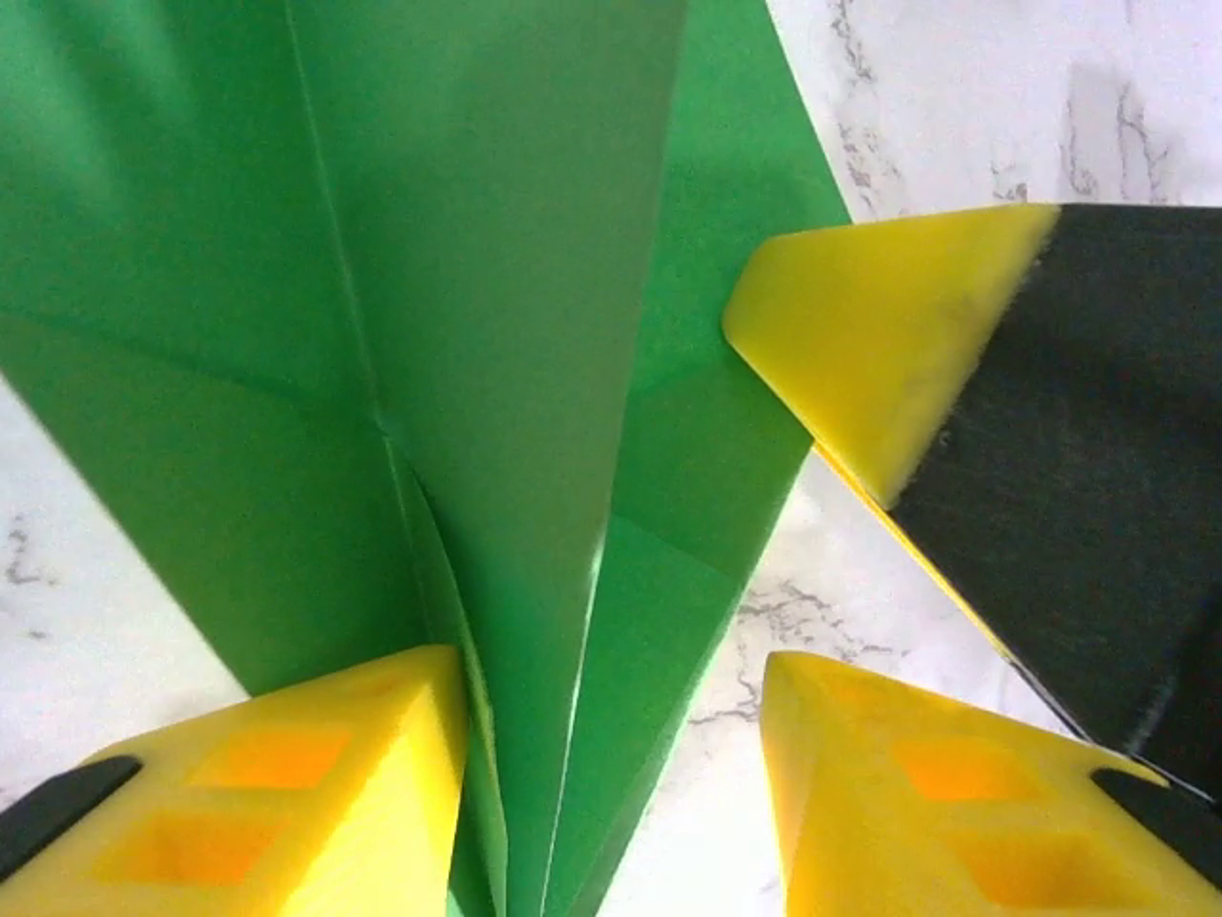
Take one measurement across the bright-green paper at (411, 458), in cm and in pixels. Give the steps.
True span ≈ 9.0 cm
Opposite edges: (73, 458), (800, 458)
Span in the image = 800 - 73 = 727 px
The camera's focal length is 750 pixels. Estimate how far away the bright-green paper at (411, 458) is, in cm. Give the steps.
Distance from the camera = focal length * true span / span in the image = 750 * 9.0 / 727 = 9.3 cm
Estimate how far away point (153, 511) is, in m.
0.084
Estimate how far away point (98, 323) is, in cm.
7.7
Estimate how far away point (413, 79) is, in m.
0.073
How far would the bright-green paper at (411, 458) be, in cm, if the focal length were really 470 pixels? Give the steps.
Distance from the camera = focal length * true span / span in the image = 470 * 9.0 / 727 = 5.8 cm
